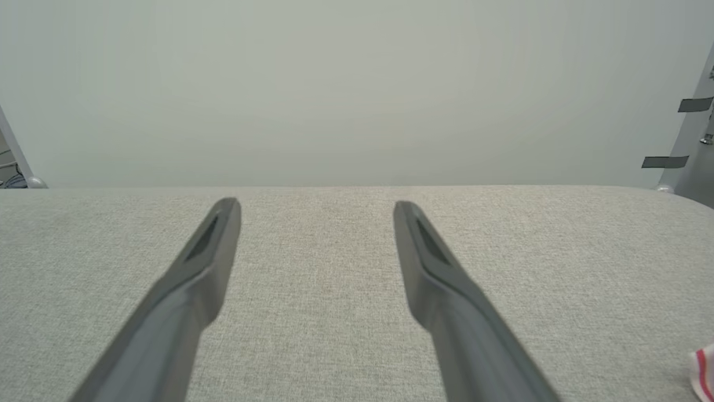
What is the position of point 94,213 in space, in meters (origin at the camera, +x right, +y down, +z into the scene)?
(-0.289, 0.015, 0.391)

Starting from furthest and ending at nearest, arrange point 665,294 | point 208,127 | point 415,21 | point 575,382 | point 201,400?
point 208,127, point 415,21, point 665,294, point 575,382, point 201,400

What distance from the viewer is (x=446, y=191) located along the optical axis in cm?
43.8

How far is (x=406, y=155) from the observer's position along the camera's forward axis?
0.658 m

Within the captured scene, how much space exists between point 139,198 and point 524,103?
551mm

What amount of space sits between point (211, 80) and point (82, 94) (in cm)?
25.3

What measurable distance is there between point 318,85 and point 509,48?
0.278m

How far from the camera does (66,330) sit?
253 millimetres

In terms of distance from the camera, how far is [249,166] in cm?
68.5

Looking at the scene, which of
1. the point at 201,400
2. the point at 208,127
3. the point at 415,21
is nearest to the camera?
the point at 201,400

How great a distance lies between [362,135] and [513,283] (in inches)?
15.34

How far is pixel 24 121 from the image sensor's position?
0.653 meters

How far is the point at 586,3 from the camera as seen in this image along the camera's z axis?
0.523m

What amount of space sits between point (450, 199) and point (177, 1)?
0.480 m

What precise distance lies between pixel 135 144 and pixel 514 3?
659 mm

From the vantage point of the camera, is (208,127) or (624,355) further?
(208,127)

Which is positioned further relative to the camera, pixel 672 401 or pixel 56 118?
pixel 56 118

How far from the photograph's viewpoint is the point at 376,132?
25.14 inches

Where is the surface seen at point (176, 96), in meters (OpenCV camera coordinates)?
(-0.306, -0.178, 0.613)

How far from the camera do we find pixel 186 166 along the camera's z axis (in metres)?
0.691

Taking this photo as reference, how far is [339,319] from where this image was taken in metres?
0.271

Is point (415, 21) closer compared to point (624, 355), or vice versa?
point (624, 355)

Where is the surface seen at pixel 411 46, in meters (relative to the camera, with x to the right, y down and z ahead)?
(0.078, -0.223, 0.559)
